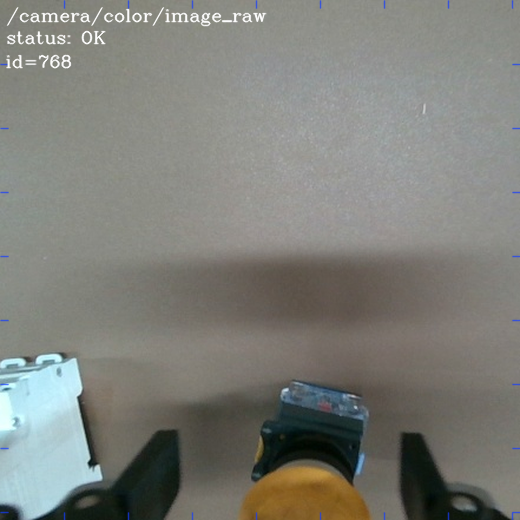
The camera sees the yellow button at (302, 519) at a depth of 12.6 cm.
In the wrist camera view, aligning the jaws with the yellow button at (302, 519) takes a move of 0.5 cm to the right and 0.1 cm down.
